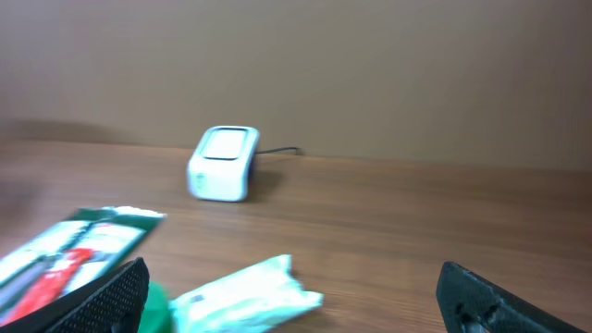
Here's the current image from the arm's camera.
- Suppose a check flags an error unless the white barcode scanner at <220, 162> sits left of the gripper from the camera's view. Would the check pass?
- yes
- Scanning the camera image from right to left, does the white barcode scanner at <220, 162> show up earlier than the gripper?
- no
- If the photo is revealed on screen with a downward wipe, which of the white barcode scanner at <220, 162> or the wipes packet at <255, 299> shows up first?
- the white barcode scanner
